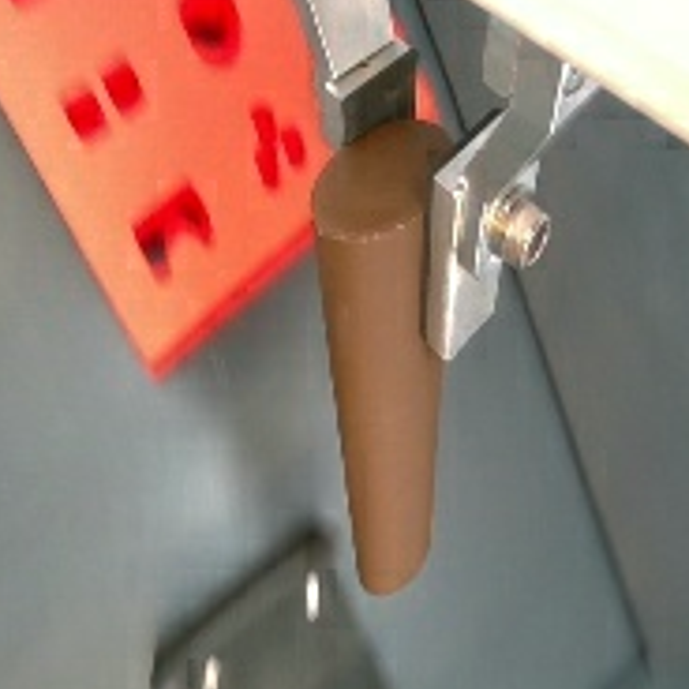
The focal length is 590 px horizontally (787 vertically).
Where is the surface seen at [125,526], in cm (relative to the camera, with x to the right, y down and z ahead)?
(-14.0, 8.8, 38.1)

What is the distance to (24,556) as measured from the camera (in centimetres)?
36.5

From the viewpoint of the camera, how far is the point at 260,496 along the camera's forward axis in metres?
0.404

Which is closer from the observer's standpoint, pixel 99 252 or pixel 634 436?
pixel 99 252

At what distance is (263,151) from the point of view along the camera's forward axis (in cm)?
37.4

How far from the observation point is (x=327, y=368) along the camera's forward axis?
42.4 cm

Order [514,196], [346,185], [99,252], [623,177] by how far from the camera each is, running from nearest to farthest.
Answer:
[514,196] < [346,185] < [99,252] < [623,177]

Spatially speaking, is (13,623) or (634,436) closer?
(13,623)

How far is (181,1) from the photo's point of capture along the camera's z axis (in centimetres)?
36.9

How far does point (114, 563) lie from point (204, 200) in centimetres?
18.2

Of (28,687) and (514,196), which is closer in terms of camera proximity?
(514,196)

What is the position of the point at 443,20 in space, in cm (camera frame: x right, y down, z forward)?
(7.7, -18.6, 45.3)

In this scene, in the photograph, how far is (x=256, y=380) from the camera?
0.410 meters

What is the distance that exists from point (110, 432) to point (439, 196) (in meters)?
0.321

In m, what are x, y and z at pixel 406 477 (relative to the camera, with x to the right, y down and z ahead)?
(0.019, 0.031, 0.177)

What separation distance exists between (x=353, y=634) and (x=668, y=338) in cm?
28.0

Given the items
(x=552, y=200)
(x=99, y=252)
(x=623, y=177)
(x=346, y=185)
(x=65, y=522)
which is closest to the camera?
(x=346, y=185)

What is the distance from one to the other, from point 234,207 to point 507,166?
27.7 centimetres

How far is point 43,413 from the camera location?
37.5 centimetres

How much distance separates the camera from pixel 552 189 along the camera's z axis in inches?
17.14

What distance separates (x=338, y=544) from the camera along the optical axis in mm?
414

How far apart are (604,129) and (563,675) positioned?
1.050 ft
